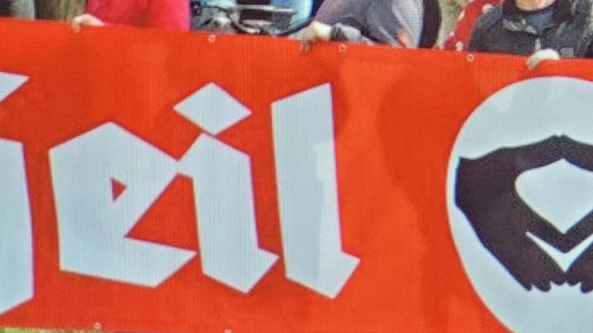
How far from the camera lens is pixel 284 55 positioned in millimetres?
18467

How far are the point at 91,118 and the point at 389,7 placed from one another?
4.81ft

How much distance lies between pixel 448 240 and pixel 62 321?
56.8 inches

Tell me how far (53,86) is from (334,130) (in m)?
1.03

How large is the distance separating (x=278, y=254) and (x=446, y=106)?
0.81 m

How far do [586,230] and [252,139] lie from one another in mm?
1352

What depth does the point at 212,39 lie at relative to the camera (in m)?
18.4

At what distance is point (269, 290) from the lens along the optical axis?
730 inches

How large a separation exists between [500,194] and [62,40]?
5.68 feet

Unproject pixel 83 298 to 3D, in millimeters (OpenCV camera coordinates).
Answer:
(-755, 467, 18383)

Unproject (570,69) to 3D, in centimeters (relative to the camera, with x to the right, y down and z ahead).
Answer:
(99, -35, 1877)

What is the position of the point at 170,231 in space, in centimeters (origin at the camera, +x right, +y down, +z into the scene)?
(-45, 23, 1838)

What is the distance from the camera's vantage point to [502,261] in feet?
61.7

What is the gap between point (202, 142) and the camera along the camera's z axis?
18.4 metres

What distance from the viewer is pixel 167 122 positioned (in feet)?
60.2

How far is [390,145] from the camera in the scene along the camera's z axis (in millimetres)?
18561

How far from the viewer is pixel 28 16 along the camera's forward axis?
1866 centimetres

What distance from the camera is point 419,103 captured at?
1861 centimetres
